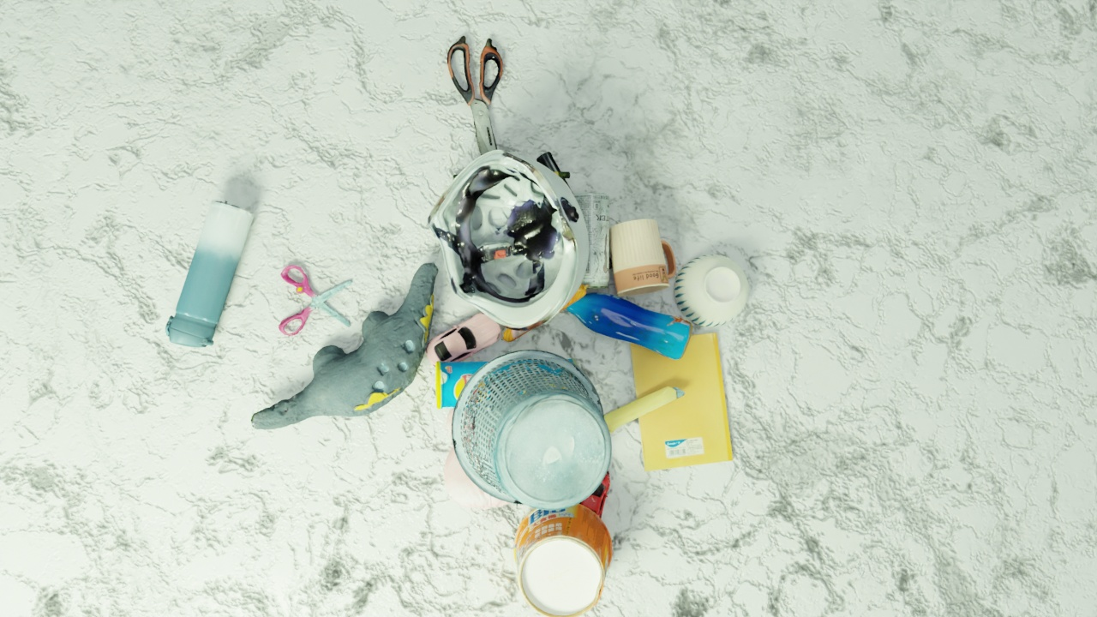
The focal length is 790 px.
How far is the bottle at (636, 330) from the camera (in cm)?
121.7
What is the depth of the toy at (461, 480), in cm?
118.3
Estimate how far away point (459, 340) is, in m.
1.191
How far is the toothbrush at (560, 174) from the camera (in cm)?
124.2
